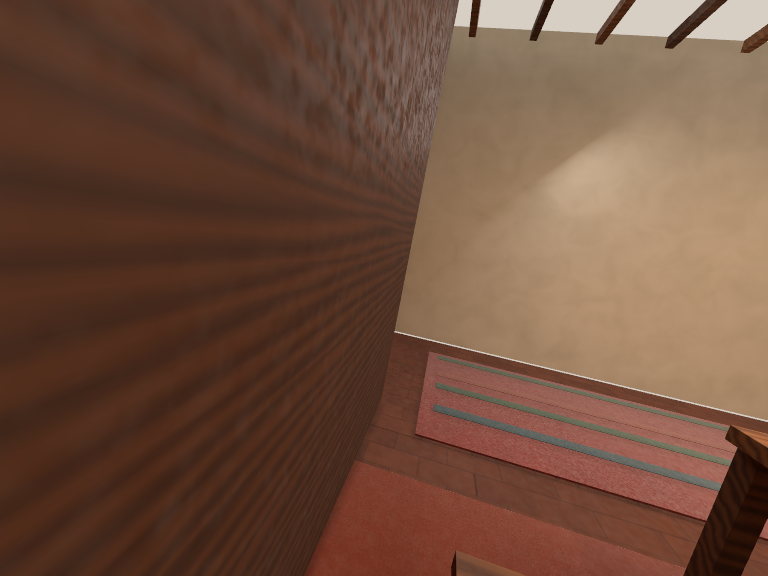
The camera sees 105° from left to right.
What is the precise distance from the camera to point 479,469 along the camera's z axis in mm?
1665

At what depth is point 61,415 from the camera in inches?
8.09

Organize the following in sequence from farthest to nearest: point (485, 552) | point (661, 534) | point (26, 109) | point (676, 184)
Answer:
point (676, 184), point (661, 534), point (485, 552), point (26, 109)

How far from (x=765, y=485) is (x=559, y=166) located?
126.11 inches

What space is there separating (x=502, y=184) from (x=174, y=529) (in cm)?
376.9

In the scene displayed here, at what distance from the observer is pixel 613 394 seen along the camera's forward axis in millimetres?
3113

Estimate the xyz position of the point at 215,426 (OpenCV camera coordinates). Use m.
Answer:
(-0.211, 0.174, 0.372)

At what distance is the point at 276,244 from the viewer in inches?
16.52

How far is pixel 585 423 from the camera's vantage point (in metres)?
2.35

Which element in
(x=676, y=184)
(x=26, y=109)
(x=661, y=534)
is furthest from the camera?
(x=676, y=184)

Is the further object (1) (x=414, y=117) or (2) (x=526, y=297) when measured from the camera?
(2) (x=526, y=297)

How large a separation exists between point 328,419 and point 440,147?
343.2 cm

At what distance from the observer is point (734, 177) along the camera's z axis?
297.4 centimetres

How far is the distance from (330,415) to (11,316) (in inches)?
31.96

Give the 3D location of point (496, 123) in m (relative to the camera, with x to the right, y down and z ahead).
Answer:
(1.270, -1.857, 3.351)

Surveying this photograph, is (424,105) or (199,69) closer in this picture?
(199,69)

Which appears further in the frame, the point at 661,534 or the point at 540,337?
the point at 540,337

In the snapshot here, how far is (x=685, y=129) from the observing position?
3006 mm

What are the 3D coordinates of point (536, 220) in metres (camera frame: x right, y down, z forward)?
(1.743, -0.772, 3.393)

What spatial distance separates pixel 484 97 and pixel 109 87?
3.96m

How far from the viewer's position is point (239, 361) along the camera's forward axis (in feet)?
1.29

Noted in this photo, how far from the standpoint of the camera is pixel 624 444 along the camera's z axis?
7.088ft

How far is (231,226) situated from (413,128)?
1.10m
